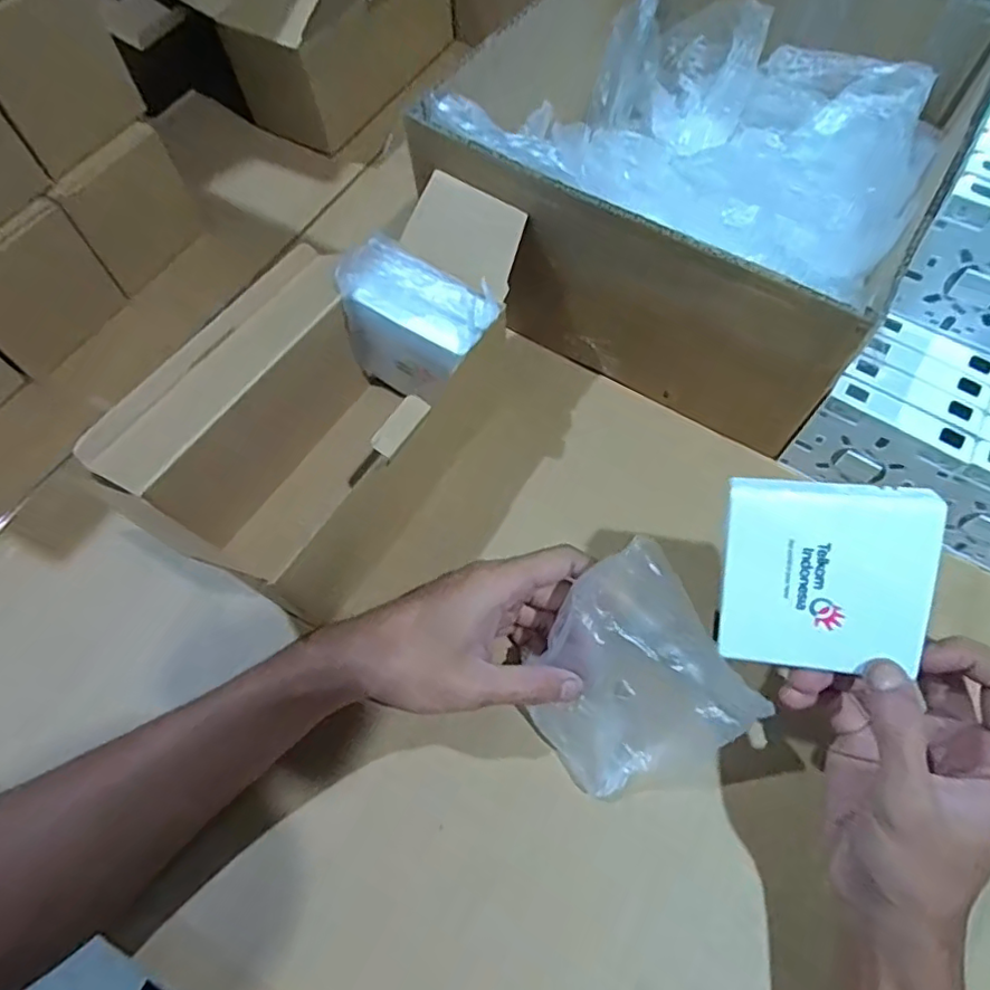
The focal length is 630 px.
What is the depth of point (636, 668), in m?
0.29
